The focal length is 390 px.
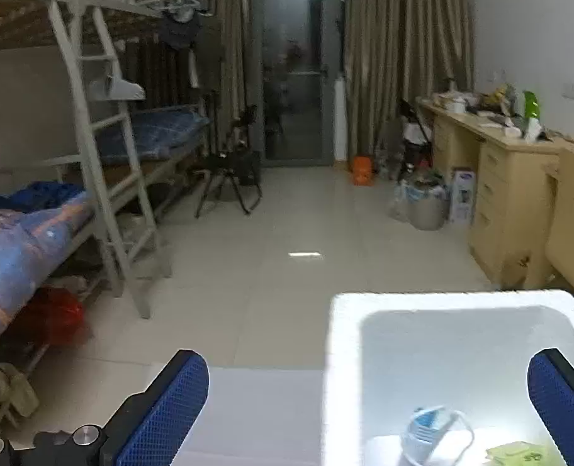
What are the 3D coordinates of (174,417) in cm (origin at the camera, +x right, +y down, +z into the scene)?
(-3.2, 4.8, 9.2)

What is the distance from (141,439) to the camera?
0.08 metres

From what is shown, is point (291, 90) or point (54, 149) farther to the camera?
point (291, 90)

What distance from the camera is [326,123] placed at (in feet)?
12.07

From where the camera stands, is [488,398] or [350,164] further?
[350,164]

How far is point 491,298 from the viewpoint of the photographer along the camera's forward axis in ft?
0.76

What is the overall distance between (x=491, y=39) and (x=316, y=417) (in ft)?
10.86

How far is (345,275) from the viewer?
1.99 meters

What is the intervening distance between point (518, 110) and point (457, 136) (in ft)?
1.91

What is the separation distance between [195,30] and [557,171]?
8.176ft

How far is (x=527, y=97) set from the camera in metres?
2.04

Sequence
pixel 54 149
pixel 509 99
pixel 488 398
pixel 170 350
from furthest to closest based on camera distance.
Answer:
1. pixel 54 149
2. pixel 509 99
3. pixel 170 350
4. pixel 488 398

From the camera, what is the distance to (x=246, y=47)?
337.3 cm

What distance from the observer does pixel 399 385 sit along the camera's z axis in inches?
9.92

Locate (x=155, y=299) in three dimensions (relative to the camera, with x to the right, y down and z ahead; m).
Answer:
(-0.687, 0.331, 1.907)

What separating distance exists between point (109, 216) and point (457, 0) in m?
3.37

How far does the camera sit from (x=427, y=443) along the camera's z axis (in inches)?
7.69

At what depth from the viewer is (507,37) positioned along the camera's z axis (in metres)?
2.33

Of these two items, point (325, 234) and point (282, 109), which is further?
point (282, 109)

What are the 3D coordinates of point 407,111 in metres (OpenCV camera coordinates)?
(0.918, -0.964, 2.837)

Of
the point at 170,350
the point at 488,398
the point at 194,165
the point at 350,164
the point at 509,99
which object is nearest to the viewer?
the point at 488,398

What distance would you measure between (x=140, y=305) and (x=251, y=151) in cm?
182.9

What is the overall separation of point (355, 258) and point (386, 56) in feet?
6.90
